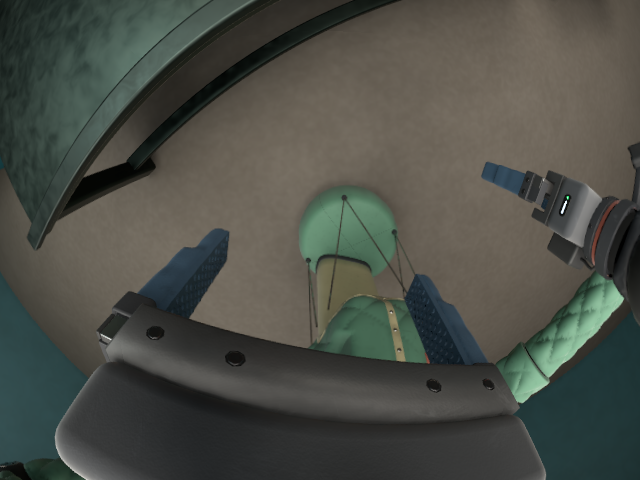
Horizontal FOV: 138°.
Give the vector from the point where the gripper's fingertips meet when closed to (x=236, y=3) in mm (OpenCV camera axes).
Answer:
(-161, -467, 195)

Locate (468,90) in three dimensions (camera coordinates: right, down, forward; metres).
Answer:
(0.837, -0.843, 1.172)

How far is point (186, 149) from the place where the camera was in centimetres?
129.1

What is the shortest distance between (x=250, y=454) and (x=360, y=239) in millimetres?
1291

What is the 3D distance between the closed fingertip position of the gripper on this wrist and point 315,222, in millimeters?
1117

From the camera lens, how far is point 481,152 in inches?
52.20

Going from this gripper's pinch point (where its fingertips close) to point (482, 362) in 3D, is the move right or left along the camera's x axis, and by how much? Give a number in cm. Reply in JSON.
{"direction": "right", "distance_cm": 6.5}

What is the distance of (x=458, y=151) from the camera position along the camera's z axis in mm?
1328

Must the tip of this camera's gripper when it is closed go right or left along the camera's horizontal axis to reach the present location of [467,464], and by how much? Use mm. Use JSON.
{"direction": "right", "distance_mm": 30}

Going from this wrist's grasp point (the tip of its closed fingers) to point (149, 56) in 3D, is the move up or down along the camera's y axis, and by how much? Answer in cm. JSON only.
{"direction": "up", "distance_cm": 39.5}

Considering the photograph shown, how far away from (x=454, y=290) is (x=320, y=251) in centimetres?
110.3

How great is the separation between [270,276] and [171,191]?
0.81 meters

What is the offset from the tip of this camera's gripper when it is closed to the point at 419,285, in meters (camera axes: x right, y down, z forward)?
(0.056, 0.010, -0.008)

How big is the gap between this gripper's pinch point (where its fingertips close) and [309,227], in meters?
1.13

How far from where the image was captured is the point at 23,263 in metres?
1.58

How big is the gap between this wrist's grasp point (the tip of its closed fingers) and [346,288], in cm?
95.9

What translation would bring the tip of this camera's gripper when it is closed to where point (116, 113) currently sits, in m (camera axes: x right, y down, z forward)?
(-0.452, -0.296, 0.268)

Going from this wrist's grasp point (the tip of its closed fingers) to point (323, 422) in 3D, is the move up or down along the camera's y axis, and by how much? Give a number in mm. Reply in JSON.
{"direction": "down", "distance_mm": 21}

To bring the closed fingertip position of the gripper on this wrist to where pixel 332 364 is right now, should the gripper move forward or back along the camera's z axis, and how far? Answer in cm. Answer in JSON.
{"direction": "back", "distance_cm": 9.2}

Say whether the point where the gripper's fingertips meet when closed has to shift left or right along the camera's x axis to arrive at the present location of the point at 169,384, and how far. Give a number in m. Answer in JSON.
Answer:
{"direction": "left", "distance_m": 0.032}
